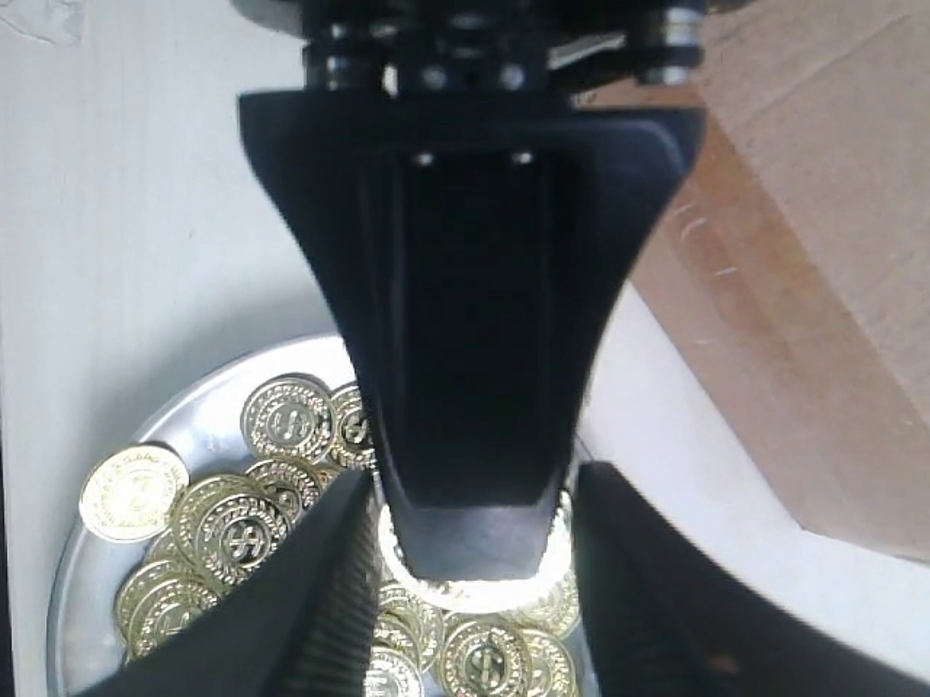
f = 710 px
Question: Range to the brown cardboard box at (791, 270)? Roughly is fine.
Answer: about 21 cm

